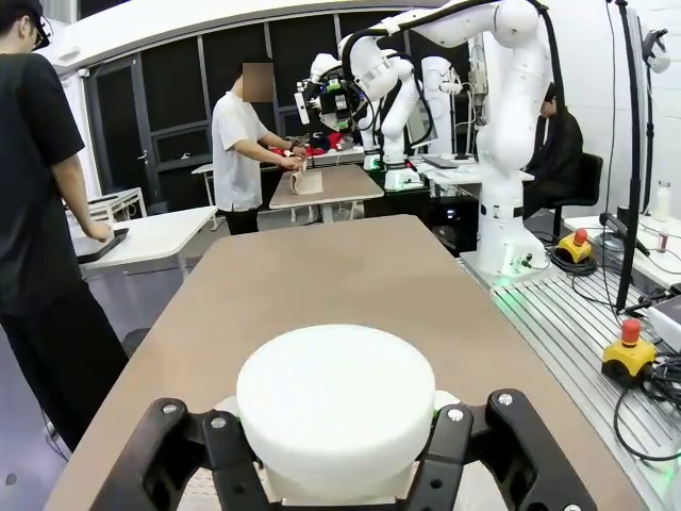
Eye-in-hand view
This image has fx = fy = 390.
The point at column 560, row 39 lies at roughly 108 in from the camera.
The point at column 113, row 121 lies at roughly 164 in from the camera.
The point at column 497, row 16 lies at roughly 28 in from the camera.
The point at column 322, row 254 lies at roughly 35 in from the camera.
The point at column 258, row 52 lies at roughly 157 in from the camera.
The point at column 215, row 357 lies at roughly 21 in from the camera.
